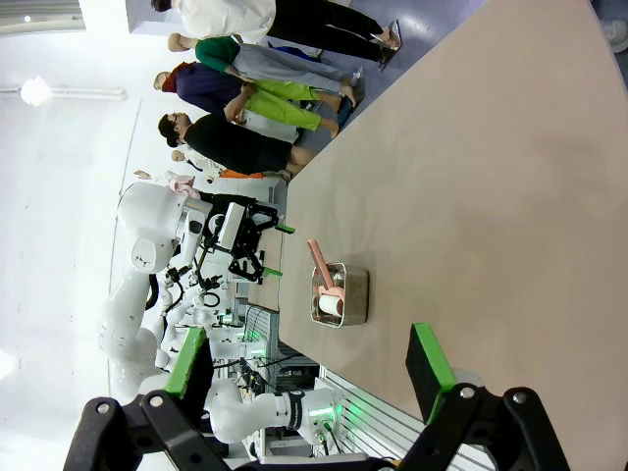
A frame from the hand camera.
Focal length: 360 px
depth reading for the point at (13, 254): 363.5 centimetres
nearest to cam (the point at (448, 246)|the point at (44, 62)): the point at (448, 246)
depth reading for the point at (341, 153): 87.7 centimetres
